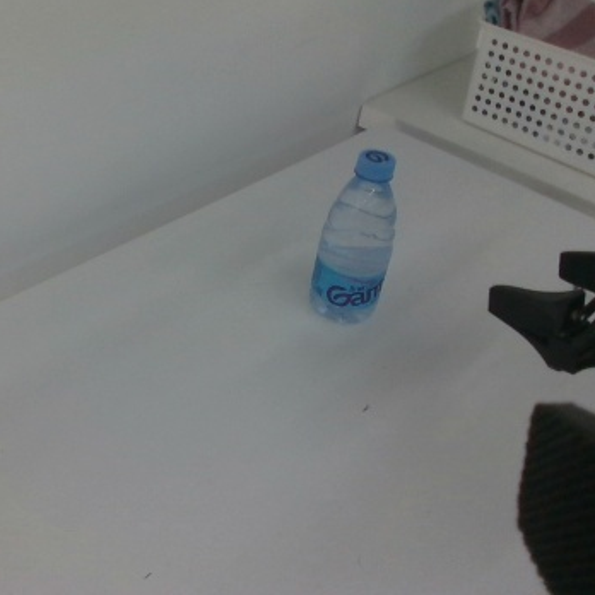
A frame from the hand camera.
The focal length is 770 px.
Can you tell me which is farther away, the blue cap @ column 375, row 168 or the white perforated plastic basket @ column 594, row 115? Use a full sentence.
From the camera's viewpoint, the farther of the blue cap @ column 375, row 168 and the white perforated plastic basket @ column 594, row 115 is the white perforated plastic basket.
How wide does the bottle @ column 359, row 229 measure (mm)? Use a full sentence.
The true width of the bottle @ column 359, row 229 is 59 mm.
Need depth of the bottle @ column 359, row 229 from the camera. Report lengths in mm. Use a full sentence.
Along the camera's viewing axis, the bottle @ column 359, row 229 is 655 mm out.
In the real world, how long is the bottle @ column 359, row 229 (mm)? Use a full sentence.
The true length of the bottle @ column 359, row 229, not its pixel size, is 158 mm.
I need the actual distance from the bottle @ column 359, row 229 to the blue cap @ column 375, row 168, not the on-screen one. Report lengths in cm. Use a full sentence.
The actual distance between the bottle @ column 359, row 229 and the blue cap @ column 375, row 168 is close to 5.4 cm.
